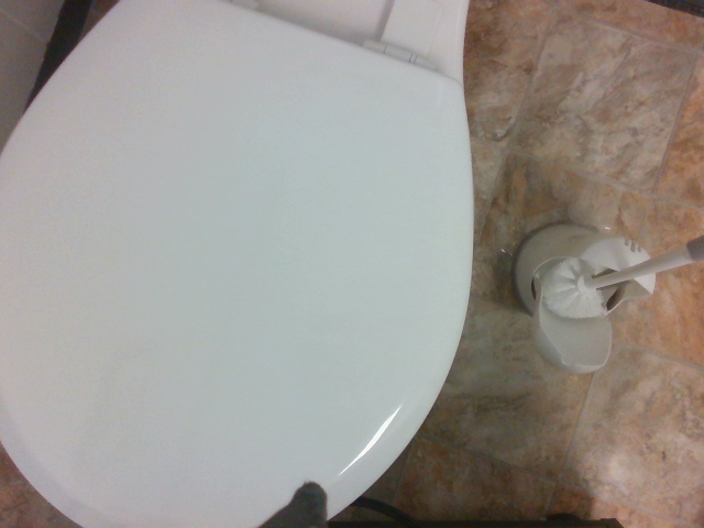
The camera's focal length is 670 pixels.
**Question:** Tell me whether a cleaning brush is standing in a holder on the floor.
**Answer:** Yes, a brush is sitting in a holder on the floor.

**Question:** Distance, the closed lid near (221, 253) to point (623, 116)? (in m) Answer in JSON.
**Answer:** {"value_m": 0.714}

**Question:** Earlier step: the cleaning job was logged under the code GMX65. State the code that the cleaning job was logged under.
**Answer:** The cleaning job was logged under the code GMX65.

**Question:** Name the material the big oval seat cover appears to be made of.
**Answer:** Glossy white plastic

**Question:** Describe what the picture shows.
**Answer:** A white toilet with its lid down is seen from above, next to a toilet brush in an open holder on a brown and beige tile-patterned floor.

